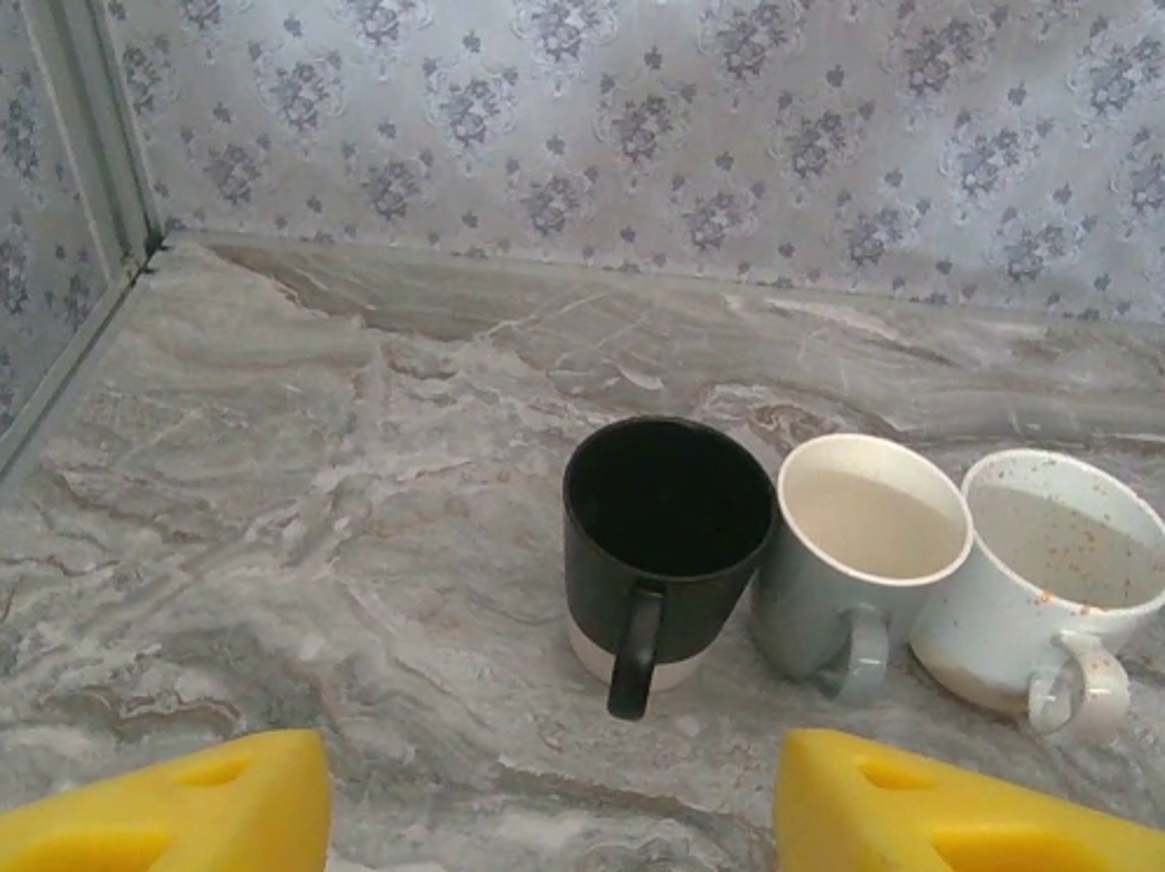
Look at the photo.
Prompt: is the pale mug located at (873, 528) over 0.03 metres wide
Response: yes

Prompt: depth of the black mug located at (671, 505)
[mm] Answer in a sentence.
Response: The depth of the black mug located at (671, 505) is 417 millimetres.

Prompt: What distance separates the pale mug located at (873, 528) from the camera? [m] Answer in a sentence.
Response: The pale mug located at (873, 528) is at a depth of 0.407 metres.

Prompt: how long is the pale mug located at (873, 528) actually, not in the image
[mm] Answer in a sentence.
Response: Lengthwise, the pale mug located at (873, 528) comes in at around 113 millimetres.

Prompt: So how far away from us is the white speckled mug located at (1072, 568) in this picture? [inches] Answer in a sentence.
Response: The depth of the white speckled mug located at (1072, 568) is 16.8 inches.

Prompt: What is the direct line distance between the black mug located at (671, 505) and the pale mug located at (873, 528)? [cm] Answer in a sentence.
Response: The direct distance between the black mug located at (671, 505) and the pale mug located at (873, 528) works out to 8.9 centimetres.

